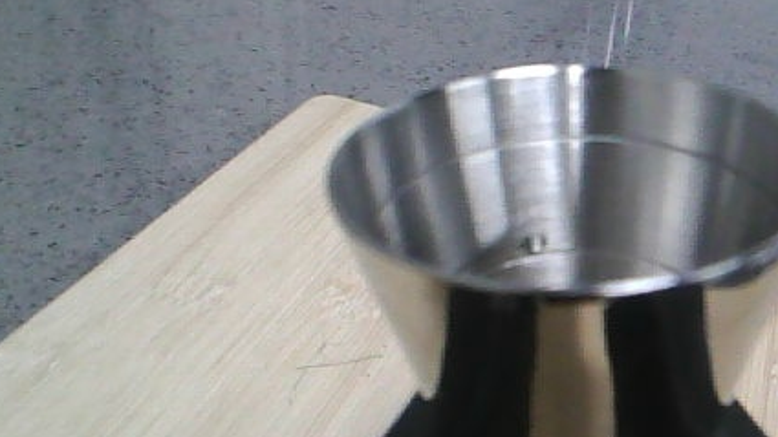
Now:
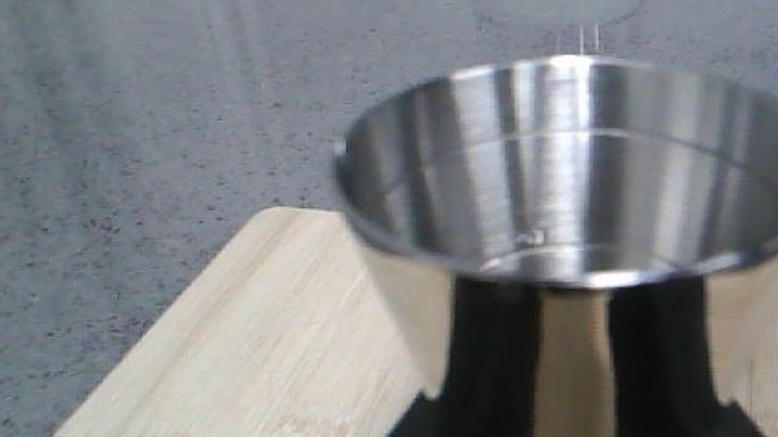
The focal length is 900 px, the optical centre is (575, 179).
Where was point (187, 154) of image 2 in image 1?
[240, 37]
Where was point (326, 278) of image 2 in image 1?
hidden
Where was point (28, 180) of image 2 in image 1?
[83, 33]
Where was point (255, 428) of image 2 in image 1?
[300, 285]
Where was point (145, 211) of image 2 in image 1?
[197, 81]
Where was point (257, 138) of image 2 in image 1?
[309, 34]
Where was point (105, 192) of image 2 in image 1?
[158, 58]
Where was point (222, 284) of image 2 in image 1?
[275, 154]
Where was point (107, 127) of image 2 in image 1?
out of view
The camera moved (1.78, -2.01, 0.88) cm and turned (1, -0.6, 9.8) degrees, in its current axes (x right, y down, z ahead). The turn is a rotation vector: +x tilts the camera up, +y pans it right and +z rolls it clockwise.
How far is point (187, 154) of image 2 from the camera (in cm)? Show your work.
In image 1: (240, 37)
Lens distortion: small
Without the rotation = (240, 37) rotated by (-1, 0.6, -9.8) degrees = (234, 111)
Shift in x = 234 − 187 = 47 px
Pixels from centre = 234 − 575 = -341 px
Depth = (focal length × move right − pixels from centre × move ahead) / shift = (900 × 1.78 − (-341) × 0.88) / 47 = (1602 − (-300.08)) / 47 = 1902.08 / 47 = 40.5 cm
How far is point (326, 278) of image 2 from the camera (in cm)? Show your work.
In image 1: hidden, so can't triangulate
Depth ≈ 29.1 cm
